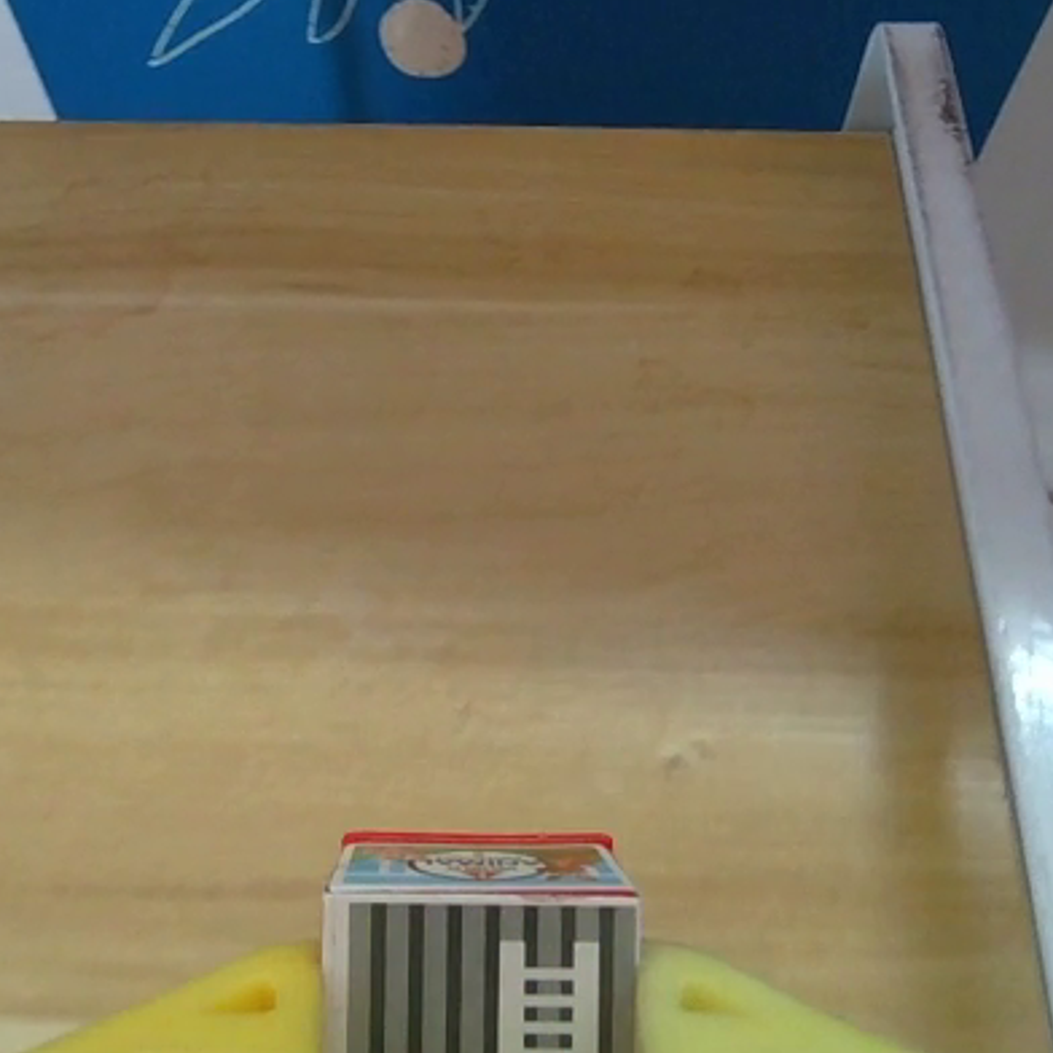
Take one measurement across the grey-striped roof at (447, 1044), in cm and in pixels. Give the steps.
True span ~ 2.1 cm
Endpoints: (326, 1044), (632, 1044)
Apparent span = 632 - 326 = 306 px
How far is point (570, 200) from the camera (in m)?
0.218
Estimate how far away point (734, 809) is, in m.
0.158
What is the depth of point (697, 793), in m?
0.160
